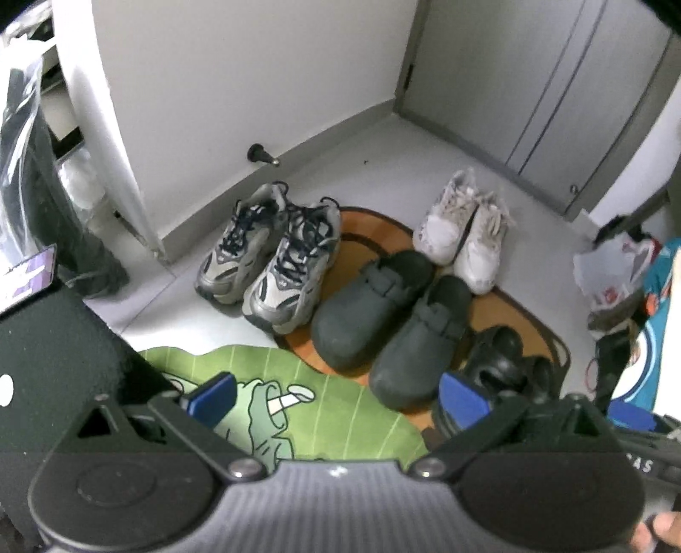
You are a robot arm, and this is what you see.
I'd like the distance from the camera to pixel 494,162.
886 millimeters
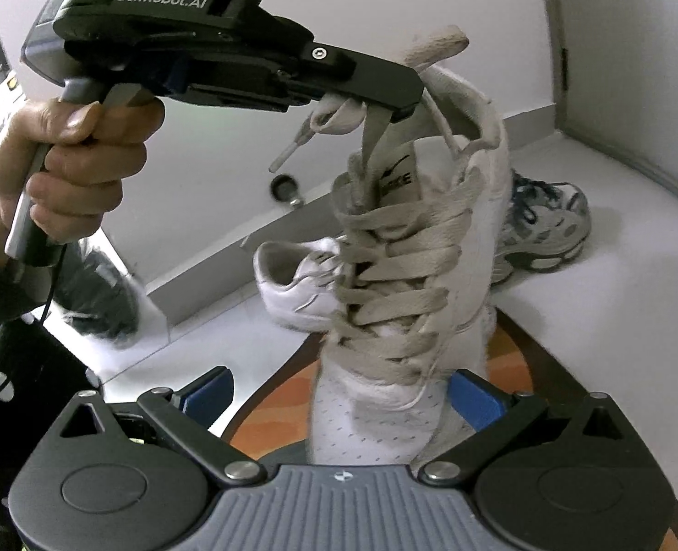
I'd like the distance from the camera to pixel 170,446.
65 millimeters
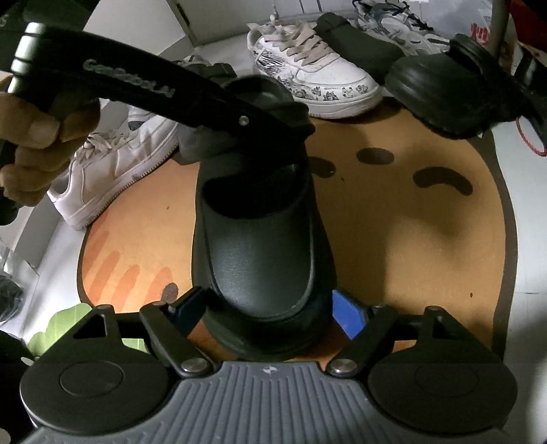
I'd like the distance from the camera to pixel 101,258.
310 millimeters
